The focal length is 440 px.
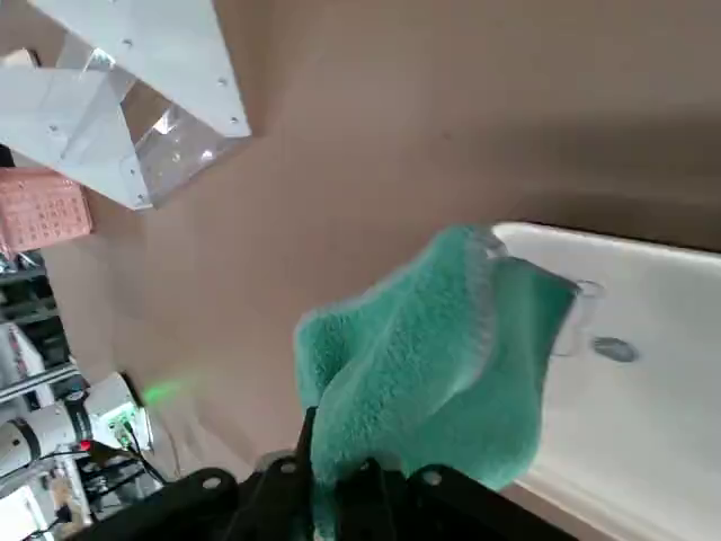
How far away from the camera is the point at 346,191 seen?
43.2cm

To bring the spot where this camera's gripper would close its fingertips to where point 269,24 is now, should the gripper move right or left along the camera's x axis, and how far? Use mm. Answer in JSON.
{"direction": "left", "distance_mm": 86}

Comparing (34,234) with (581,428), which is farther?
(34,234)

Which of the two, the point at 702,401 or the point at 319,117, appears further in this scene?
the point at 319,117

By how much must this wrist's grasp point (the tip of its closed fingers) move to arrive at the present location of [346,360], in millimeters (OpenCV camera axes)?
(3, -24, -1)

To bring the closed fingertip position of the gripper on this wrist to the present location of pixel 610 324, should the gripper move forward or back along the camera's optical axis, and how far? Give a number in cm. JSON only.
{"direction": "forward", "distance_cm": 13.8}

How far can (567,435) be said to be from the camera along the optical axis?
337mm

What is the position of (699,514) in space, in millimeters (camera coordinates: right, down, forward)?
(222, 159, 286)

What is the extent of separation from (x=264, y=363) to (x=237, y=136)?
0.319 m

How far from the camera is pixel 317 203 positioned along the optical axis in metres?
0.466

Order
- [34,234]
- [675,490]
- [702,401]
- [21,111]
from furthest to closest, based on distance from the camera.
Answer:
[34,234] → [21,111] → [675,490] → [702,401]

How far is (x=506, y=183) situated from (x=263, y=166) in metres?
0.302

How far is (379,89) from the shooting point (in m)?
0.374

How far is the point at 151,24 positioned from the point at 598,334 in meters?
0.497

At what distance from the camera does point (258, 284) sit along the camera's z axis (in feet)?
1.932

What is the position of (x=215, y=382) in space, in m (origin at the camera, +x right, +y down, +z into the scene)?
(-0.260, 0.196, 0.773)

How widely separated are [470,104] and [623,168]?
11.5 centimetres

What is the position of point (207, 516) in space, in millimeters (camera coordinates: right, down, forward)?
(-34, 54, 96)

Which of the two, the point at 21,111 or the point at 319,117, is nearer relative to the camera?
the point at 319,117

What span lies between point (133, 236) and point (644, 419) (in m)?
0.877

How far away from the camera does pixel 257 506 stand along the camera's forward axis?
0.284 ft

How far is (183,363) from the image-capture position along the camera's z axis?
0.862 metres

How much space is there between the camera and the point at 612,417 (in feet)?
1.015

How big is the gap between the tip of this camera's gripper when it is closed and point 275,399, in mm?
516

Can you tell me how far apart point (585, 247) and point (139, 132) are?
0.708 meters

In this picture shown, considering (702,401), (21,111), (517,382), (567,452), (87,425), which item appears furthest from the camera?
(87,425)

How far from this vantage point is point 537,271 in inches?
6.93
